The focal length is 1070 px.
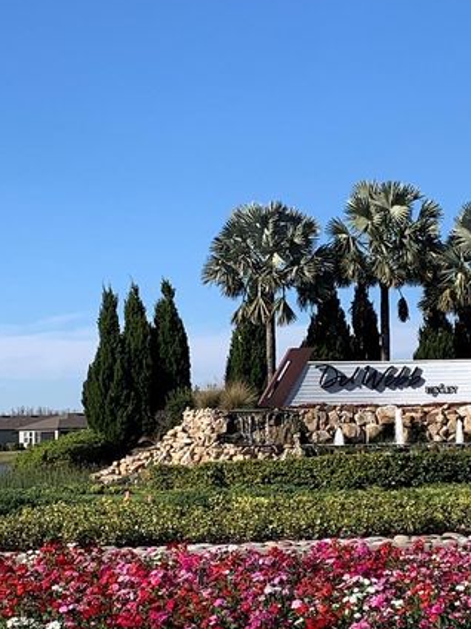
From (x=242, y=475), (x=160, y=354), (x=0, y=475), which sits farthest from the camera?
(x=160, y=354)

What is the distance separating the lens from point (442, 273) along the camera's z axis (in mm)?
35090

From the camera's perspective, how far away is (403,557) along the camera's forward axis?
738 cm

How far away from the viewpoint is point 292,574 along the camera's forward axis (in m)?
6.65

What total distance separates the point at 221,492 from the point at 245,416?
9.97 meters

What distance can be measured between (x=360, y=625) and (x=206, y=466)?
41.6 feet

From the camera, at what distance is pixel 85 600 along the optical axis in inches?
233

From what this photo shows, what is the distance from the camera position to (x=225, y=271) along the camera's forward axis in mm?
34720

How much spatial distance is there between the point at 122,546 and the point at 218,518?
3.99ft

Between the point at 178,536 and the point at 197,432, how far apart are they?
14.3 metres

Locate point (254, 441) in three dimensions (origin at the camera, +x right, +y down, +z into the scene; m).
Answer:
(0.43, 2.95, 24.65)

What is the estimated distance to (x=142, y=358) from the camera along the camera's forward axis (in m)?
32.1

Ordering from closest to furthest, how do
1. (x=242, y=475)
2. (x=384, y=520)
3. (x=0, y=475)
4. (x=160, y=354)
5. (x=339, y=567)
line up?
(x=339, y=567)
(x=384, y=520)
(x=242, y=475)
(x=0, y=475)
(x=160, y=354)

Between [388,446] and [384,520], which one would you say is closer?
[384,520]

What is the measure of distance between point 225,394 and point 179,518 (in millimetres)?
14901

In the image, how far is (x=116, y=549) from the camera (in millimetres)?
9831

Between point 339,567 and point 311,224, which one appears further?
point 311,224

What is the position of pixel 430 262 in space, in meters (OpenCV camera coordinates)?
(6.40, -1.70, 34.96)

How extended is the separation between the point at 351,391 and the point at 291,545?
1540cm

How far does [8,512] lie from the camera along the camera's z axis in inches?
492

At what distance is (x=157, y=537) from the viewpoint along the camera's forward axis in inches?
429

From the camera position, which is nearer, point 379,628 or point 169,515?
point 379,628

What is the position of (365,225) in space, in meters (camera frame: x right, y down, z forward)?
(4.28, -2.93, 35.29)
